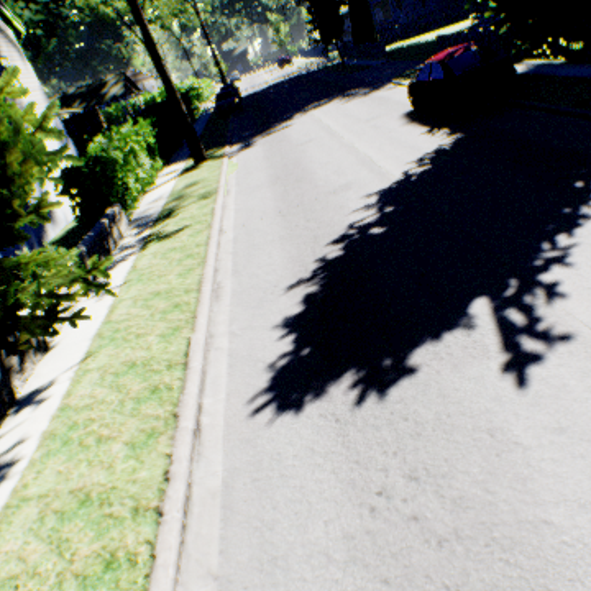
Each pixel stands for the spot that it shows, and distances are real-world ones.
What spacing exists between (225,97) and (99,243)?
31333mm

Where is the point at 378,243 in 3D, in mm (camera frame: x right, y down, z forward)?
(1481, -883, 9105)

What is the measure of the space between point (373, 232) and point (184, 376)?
4.51m

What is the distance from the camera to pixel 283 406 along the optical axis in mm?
5883

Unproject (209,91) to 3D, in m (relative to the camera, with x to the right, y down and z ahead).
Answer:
(-11.15, -27.36, 74.35)

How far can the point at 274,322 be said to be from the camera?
7818 mm

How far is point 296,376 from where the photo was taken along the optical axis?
20.7 ft

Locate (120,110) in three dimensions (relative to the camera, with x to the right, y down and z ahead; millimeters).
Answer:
(-21622, -23122, 70674)

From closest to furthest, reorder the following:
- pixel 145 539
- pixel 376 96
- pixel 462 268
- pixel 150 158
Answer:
1. pixel 145 539
2. pixel 462 268
3. pixel 150 158
4. pixel 376 96

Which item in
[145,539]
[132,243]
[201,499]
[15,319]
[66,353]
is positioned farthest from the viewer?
[132,243]

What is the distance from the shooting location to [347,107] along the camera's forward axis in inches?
989

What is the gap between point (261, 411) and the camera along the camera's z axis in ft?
19.5

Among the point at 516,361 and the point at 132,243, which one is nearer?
the point at 516,361

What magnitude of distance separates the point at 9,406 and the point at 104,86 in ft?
195

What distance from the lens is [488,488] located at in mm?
3910

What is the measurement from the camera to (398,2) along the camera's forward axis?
71.3m

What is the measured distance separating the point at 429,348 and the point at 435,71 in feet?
43.0

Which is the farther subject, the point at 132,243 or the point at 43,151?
the point at 132,243

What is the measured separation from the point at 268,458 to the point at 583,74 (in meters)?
15.2

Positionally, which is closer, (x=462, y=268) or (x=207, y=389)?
(x=207, y=389)

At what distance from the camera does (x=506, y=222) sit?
809cm

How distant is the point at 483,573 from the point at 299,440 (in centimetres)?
231

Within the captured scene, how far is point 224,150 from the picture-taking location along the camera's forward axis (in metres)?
25.0
